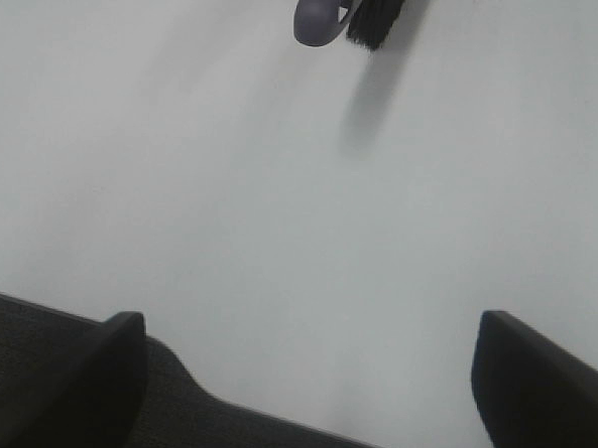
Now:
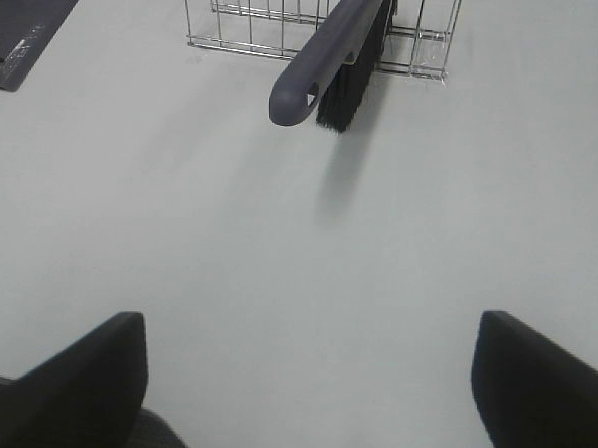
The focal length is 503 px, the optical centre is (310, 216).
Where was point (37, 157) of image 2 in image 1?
[42, 60]
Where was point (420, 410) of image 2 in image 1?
[432, 360]
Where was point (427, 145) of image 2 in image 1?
[469, 70]
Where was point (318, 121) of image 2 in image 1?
[348, 35]
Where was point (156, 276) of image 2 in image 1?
[167, 201]
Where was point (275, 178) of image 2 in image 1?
[298, 100]
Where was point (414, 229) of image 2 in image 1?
[446, 166]
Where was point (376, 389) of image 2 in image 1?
[389, 335]
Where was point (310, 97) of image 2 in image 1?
[342, 11]
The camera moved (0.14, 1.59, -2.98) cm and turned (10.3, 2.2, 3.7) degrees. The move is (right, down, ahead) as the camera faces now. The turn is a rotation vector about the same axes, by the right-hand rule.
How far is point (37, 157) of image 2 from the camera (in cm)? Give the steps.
In image 1: (42, 60)
Lens distortion: small
Corrected for the turn = (42, 60) rotated by (-10.3, -2.2, -3.7) degrees = (20, 170)
Parallax in x = 20 − 37 = -17 px
Pixels from centre = 20 − 310 = -290 px
Depth = (focal length × move right − pixels from centre × move ahead) / parallax = (503 × 0.14 − (-290) × (-2.98)) / (-17) = (70.42 − 864.2) / (-17) = -793.78 / (-17) = 46.7 cm
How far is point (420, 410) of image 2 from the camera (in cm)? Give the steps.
In image 1: (432, 360)
Lens distortion: small
Corrected for the turn = (432, 360) rotated by (-10.3, -2.2, -3.7) degrees = (432, 454)
Parallax in y = 454 − 410 = 44 px
Pixels from centre = 454 − 216 = 238 px
Depth = (focal length × move down − pixels from centre × move ahead) / parallax = (503 × 1.59 − 238 × (-2.98)) / 44 = (799.77 − (-709.24)) / 44 = 1509.01 / 44 = 34.3 cm
